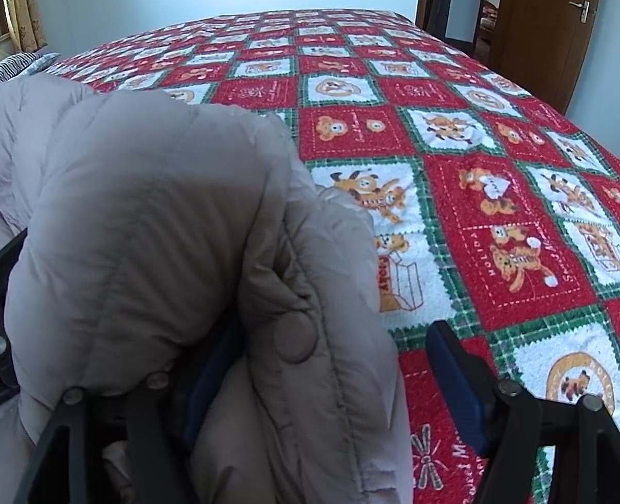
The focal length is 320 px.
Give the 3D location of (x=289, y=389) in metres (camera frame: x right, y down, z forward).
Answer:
(-0.006, 0.038, 0.082)

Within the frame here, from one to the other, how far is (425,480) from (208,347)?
0.321ft

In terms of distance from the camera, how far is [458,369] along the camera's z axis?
7.9 cm

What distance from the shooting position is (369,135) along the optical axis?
0.831ft

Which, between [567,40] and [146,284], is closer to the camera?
[146,284]

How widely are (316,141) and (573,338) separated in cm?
23.5

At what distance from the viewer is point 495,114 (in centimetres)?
29.6

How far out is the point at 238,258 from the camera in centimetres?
9.6

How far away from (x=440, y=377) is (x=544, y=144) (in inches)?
12.48

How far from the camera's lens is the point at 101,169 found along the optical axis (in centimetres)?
7.2

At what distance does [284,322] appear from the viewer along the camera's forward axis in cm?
8.9

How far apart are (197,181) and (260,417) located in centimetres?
7.1

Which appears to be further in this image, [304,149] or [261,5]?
[261,5]

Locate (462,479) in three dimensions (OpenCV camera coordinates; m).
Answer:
(0.060, 0.094, 0.092)

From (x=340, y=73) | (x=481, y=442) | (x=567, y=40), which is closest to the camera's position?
(x=481, y=442)

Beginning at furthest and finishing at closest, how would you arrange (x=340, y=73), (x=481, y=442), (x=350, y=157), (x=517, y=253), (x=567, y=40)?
(x=567, y=40)
(x=340, y=73)
(x=350, y=157)
(x=517, y=253)
(x=481, y=442)

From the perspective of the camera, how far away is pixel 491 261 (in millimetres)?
162

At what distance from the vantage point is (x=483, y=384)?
70mm

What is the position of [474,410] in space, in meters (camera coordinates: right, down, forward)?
(0.041, 0.041, 0.065)

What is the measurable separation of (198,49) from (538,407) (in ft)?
2.23

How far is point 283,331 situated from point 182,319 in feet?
0.10

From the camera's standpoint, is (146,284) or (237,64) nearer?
(146,284)

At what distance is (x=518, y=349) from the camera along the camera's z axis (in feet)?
0.41
